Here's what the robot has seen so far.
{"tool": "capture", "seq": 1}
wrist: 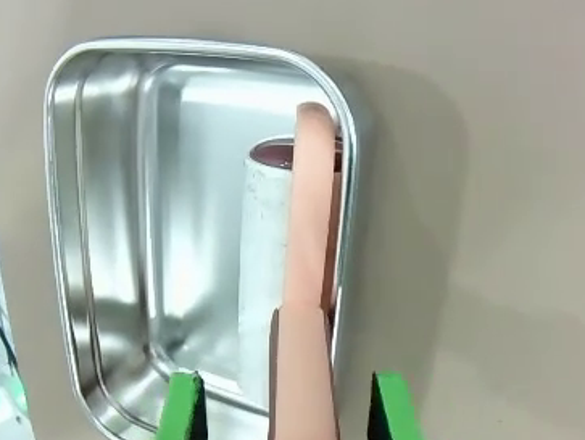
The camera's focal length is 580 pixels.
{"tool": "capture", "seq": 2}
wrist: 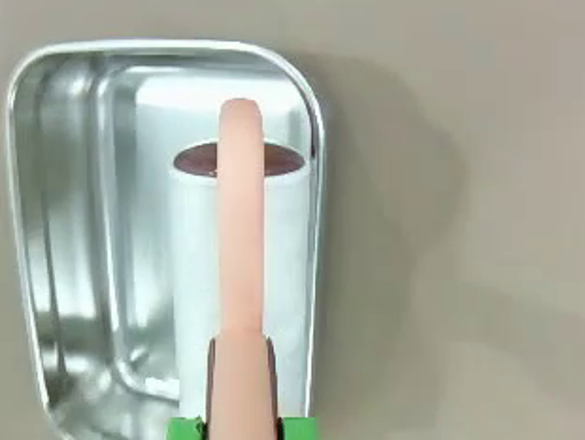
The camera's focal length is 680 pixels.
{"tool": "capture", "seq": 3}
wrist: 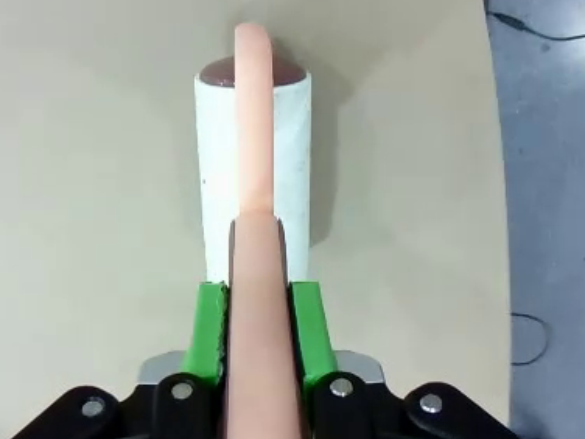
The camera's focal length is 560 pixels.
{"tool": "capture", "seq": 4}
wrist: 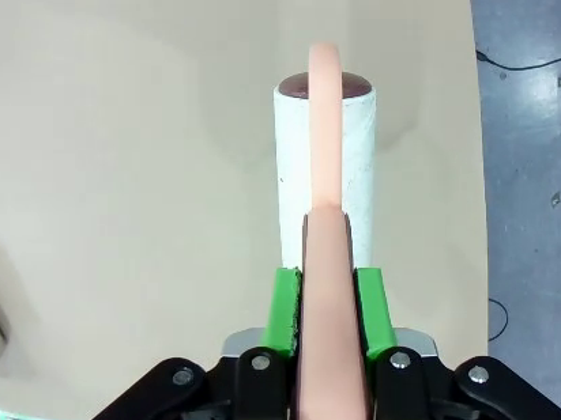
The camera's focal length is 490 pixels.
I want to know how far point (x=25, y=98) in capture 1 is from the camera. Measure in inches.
~11.7 inches
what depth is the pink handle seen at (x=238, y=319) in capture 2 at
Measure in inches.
~6.3 inches
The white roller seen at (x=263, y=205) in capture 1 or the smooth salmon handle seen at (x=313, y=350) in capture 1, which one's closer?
the smooth salmon handle
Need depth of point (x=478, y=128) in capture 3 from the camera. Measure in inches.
~9.4 inches
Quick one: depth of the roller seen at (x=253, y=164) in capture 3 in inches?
~6.5 inches
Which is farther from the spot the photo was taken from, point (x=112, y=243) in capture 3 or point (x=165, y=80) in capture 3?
point (x=112, y=243) in capture 3
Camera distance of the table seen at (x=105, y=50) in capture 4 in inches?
~13.1 inches
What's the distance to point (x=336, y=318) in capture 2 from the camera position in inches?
~11.7 inches
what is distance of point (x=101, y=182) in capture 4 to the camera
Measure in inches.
~15.1 inches
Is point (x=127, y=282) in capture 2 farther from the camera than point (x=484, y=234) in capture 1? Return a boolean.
true
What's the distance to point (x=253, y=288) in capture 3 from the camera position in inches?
~5.6 inches
